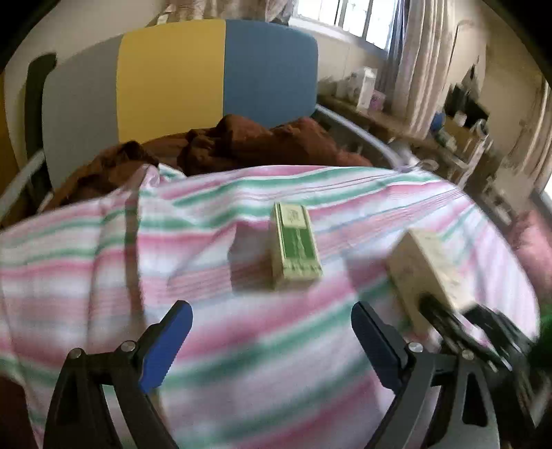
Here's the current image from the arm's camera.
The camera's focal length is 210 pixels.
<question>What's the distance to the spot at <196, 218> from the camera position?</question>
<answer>The spot at <196, 218> sits about 20.0 cm away.</answer>
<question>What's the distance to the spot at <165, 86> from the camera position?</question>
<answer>The spot at <165, 86> sits about 48.4 cm away.</answer>
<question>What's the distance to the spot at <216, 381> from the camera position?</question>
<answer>The spot at <216, 381> sits about 11.1 cm away.</answer>
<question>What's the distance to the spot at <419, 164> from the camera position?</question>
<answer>The spot at <419, 164> sits about 71.7 cm away.</answer>
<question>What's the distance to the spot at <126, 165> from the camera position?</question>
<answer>The spot at <126, 165> sits about 36.4 cm away.</answer>
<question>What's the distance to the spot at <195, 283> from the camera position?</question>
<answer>The spot at <195, 283> sits about 15.7 cm away.</answer>
